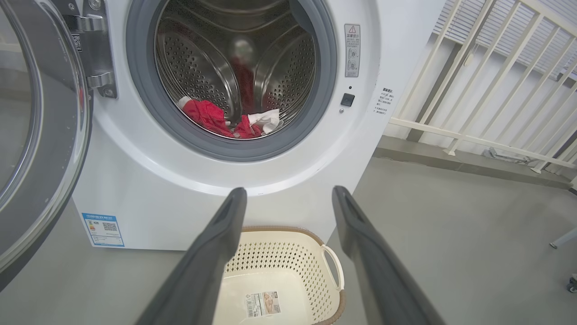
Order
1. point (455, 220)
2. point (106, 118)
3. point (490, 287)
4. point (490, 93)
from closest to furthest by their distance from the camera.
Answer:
point (106, 118) → point (490, 287) → point (455, 220) → point (490, 93)

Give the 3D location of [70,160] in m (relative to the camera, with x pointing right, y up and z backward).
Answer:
(-0.208, -0.003, -0.203)

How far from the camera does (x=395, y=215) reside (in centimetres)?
88.1

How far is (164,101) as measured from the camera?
14.64 inches

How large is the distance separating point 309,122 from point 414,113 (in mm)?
1337

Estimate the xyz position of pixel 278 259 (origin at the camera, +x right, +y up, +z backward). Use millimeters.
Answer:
(-23, -267, -567)

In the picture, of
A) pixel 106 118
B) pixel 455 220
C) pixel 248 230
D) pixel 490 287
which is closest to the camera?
pixel 106 118

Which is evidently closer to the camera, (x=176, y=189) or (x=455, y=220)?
(x=176, y=189)

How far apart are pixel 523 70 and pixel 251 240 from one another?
1.70 meters

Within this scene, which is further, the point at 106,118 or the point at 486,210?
the point at 486,210

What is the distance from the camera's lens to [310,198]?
501 mm

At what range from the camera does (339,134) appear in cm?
43.4

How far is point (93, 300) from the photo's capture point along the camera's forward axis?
1.426 ft

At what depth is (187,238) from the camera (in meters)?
0.53

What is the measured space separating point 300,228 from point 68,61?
504 mm

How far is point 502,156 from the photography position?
147.0 cm

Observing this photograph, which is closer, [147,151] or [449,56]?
[147,151]

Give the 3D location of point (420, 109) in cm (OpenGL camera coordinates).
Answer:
(88.7, 31.6, -144.3)

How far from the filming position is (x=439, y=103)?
1321 millimetres

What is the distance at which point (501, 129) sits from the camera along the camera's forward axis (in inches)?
54.18

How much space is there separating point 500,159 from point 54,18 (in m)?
2.15

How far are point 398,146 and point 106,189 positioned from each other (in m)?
1.44

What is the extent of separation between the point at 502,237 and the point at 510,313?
41.2 centimetres
